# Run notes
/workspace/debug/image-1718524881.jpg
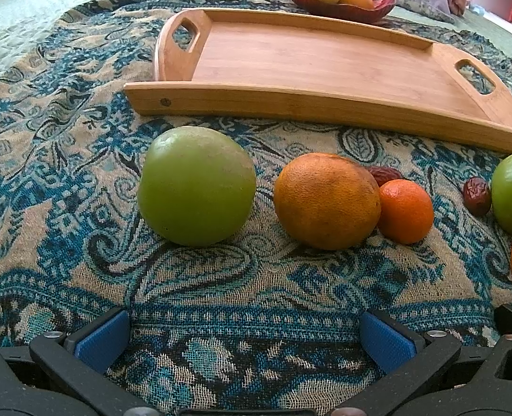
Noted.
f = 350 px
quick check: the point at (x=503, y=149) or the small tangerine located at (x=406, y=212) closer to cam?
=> the small tangerine located at (x=406, y=212)
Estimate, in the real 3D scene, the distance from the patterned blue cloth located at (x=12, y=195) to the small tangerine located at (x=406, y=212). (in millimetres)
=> 228 millimeters
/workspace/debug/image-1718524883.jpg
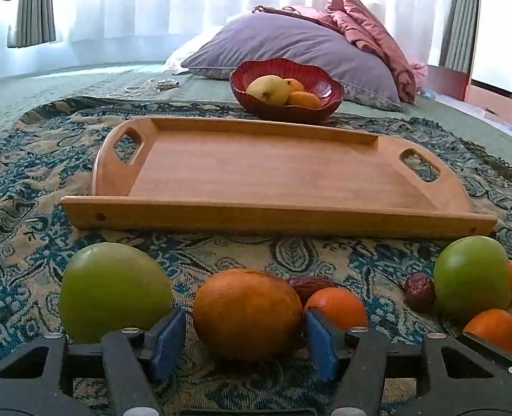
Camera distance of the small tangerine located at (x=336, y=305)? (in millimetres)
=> 166 millimeters
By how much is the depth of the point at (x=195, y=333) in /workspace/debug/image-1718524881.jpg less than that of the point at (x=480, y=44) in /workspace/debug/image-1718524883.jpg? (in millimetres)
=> 1267 millimeters
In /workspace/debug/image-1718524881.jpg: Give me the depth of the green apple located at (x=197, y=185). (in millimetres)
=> 144 millimeters
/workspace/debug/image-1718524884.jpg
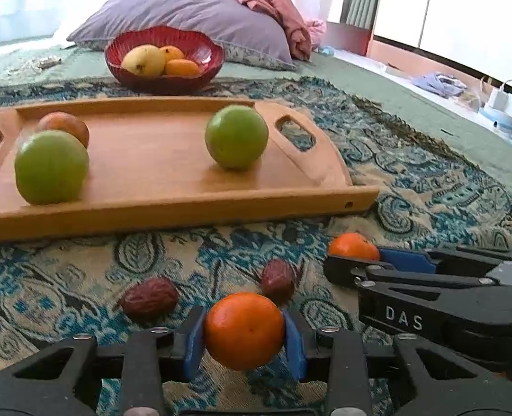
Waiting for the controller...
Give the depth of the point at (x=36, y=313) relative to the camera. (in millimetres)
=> 162 millimeters
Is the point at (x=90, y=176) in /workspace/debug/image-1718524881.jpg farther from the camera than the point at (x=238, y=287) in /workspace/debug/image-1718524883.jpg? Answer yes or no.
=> yes
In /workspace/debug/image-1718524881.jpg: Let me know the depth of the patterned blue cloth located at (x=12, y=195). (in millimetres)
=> 182 millimeters
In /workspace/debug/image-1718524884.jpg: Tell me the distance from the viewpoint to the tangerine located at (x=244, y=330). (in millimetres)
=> 124 millimeters
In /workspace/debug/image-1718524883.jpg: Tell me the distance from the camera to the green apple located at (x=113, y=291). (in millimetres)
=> 135 millimeters
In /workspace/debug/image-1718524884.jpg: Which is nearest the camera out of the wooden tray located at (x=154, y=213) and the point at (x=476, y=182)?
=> the wooden tray located at (x=154, y=213)
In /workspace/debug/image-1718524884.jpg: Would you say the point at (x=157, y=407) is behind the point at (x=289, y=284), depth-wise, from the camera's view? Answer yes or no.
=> no
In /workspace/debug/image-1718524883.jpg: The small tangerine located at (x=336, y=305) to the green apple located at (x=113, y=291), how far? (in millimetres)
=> 104 millimeters
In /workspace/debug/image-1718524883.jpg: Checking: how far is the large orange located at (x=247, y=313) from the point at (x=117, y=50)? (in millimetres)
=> 1782 millimeters
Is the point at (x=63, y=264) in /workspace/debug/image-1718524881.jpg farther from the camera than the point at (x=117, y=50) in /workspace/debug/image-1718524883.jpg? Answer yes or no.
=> no
